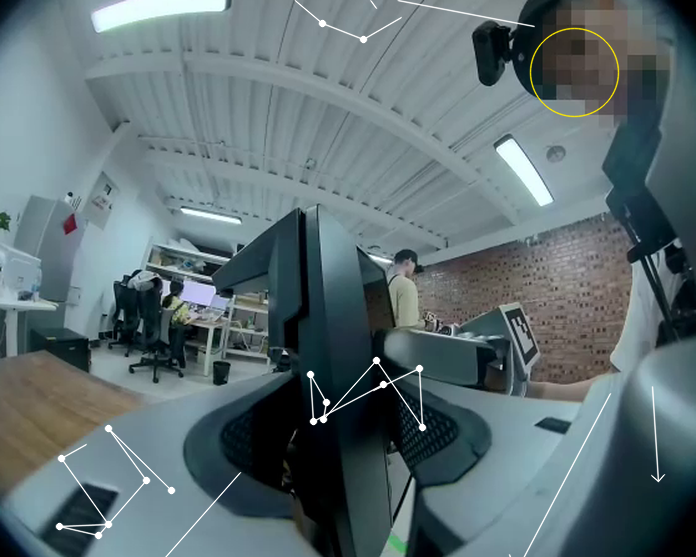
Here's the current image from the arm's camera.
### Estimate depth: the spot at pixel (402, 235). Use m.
Close to 3.66 meters.

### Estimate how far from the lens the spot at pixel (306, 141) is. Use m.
Depth: 1.75 meters.

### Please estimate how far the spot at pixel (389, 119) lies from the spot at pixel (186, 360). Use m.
3.93 meters

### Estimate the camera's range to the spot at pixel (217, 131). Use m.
That's 1.53 meters.

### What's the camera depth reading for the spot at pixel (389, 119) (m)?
About 1.27 meters.

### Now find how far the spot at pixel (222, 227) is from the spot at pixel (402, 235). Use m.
Approximately 3.81 meters.

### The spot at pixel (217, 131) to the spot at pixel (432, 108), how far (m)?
~2.26 meters

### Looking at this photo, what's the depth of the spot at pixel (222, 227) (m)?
The spot at pixel (222, 227) sits about 3.52 meters away.

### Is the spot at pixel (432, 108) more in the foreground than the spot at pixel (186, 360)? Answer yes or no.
Yes

